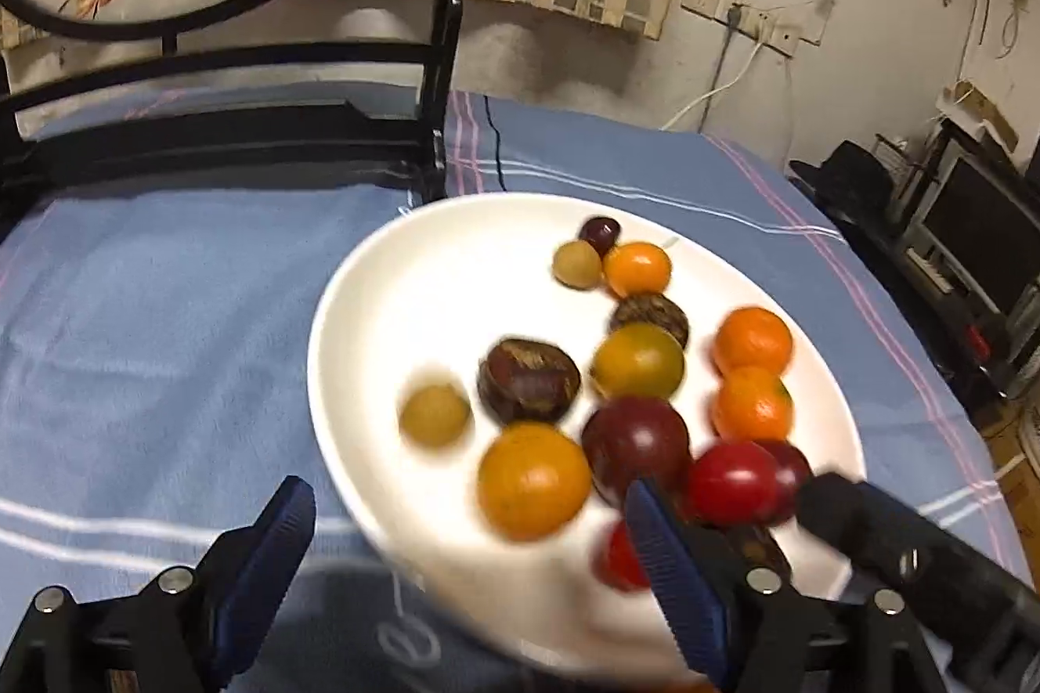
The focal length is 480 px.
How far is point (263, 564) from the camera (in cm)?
8.0
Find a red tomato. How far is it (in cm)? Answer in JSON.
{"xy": [734, 489], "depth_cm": 12.9}
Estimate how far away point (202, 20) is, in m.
0.196
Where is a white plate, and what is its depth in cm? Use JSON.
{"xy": [456, 276], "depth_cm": 23.7}
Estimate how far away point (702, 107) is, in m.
0.893
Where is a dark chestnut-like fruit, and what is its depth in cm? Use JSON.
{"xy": [529, 379], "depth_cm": 17.6}
